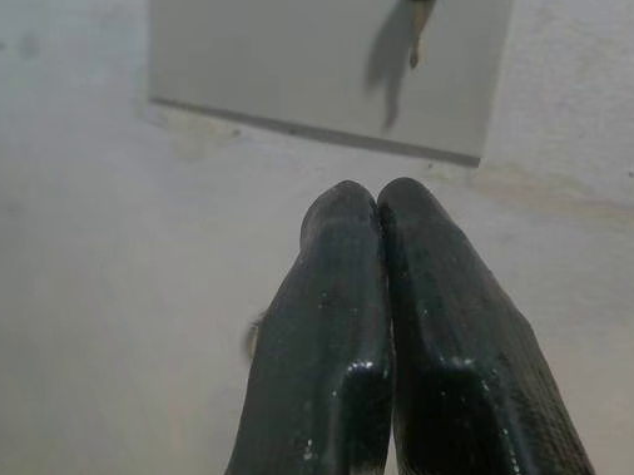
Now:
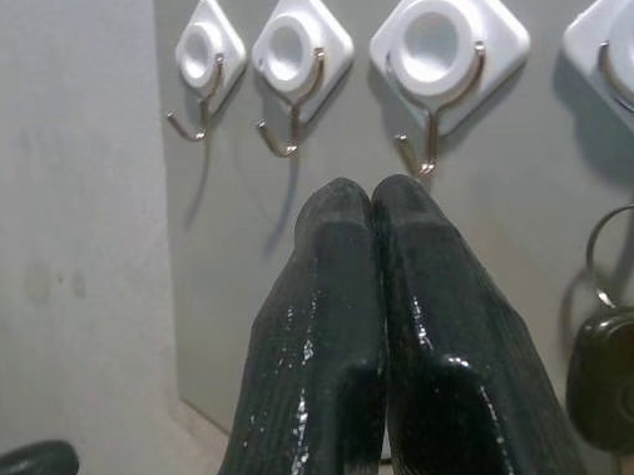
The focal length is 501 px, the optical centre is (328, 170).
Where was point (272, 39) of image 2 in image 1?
out of view
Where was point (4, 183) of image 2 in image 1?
out of view
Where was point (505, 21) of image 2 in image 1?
out of view
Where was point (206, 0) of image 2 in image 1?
out of view
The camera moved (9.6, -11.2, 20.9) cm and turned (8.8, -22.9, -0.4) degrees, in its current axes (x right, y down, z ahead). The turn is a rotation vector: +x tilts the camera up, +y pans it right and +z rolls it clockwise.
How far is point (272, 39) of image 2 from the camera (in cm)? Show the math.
Same point in image 1: out of view, so can't triangulate
Depth ≈ 18.2 cm
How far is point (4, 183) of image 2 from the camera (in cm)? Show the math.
Same point in image 1: out of view, so can't triangulate
Depth ≈ 45.8 cm
